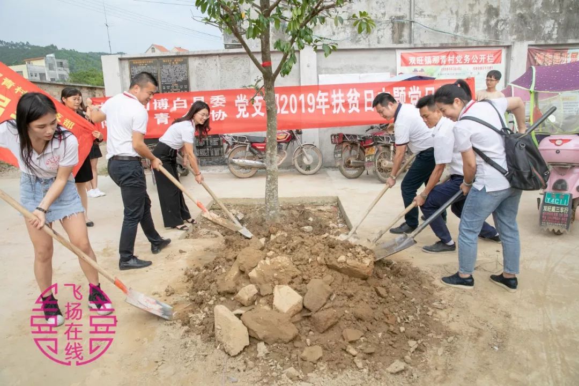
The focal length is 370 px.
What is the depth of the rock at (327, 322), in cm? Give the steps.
Opposite edges: (313, 326), (339, 311)
Physical size ≈ 20.0 cm
Size in the image = √((339 − 313)² + (326 − 311)²) = 30 px
Distance = focal length × physical size ÷ size in the image = 370 × 20.0 ÷ 30 = 246.7 cm
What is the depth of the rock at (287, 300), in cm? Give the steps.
Opposite edges: (290, 286), (290, 316)
Physical size ≈ 21.0 cm
Size in the image = 316 − 286 = 30 px
Distance = focal length × physical size ÷ size in the image = 370 × 21.0 ÷ 30 = 259.0 cm
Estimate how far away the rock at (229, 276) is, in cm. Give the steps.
Opposite edges: (234, 262), (225, 294)
Physical size ≈ 26.7 cm
Size in the image = √((234 − 225)² + (294 − 262)²) = 33 px
Distance = focal length × physical size ÷ size in the image = 370 × 26.7 ÷ 33 = 299.4 cm
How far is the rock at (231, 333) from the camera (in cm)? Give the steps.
Opposite edges: (214, 307), (245, 347)
Physical size ≈ 33.3 cm
Size in the image = √((245 − 214)² + (347 − 307)²) = 51 px
Distance = focal length × physical size ÷ size in the image = 370 × 33.3 ÷ 51 = 241.6 cm
